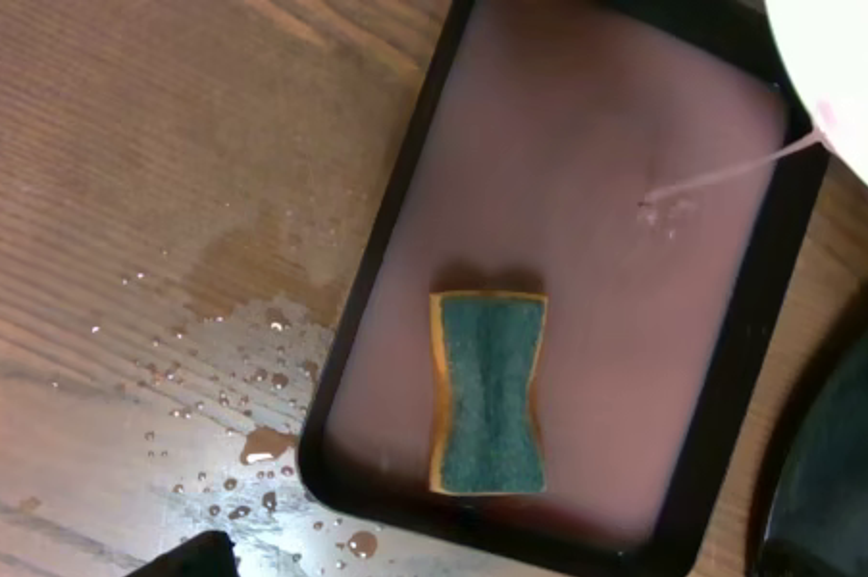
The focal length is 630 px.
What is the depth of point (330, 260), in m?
0.291
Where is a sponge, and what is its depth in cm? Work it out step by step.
Pixel: (487, 324)
Opposite edges: (486, 493), (489, 291)
Apparent span = √((489 - 486)² + (493 - 291)²) = 202 px
Actual span ≈ 9.0 cm
Depth = focal length · actual span / apparent span = 630 · 9.0 / 202 = 28.1 cm
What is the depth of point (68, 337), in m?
0.272
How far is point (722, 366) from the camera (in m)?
0.323
